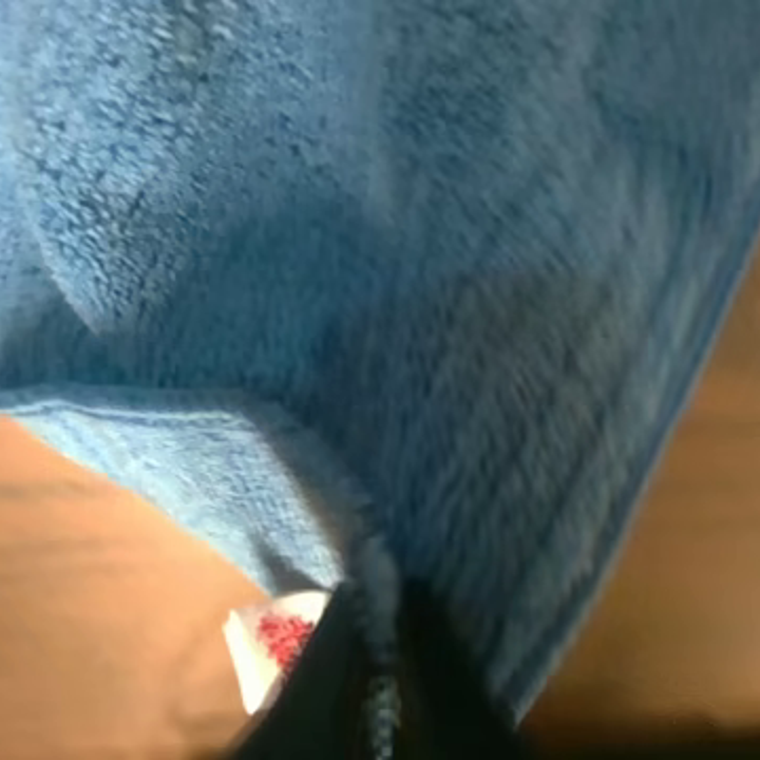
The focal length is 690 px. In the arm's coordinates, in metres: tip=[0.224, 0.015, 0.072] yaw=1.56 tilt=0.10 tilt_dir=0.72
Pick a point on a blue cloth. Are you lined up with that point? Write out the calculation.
Blue cloth: at (315, 243)
Spot straight below the gripper: (351, 361)
Error right in the image: about -0.008 m
Error up in the image: about 0.028 m
Image right, in the arm's axes = (cos(yaw), sin(yaw)) = (cos(1.56), sin(1.56)) = (0.011, 1.000)
Image up, in the arm's axes = (-sin(yaw), cos(yaw)) = (-1.000, 0.011)
Move = error right * image right + error up * image up = -0.008 * (0.011, 1.000) + 0.028 * (-1.000, 0.011) = (-0.028, -0.008) m
Goal = tip + move = (0.224, 0.015) + (-0.028, -0.008) = (0.196, 0.007) m
Distance to move = sqrt((-0.028)^2 + (-0.008)^2) = 0.029 m
Lined up (within 0.02 m)? 0.029 >= 0.02, so no
